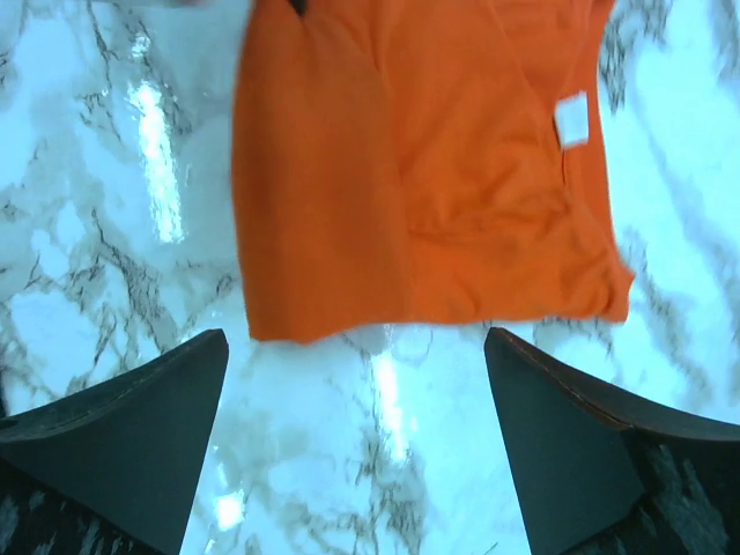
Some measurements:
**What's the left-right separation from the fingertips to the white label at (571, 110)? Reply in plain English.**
The arm's lateral step to align the jaws with the white label at (571, 110) is 13.0 centimetres to the right.

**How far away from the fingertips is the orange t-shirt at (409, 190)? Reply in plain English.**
From the fingertips, the distance to the orange t-shirt at (409, 190) comes to 13.2 centimetres.

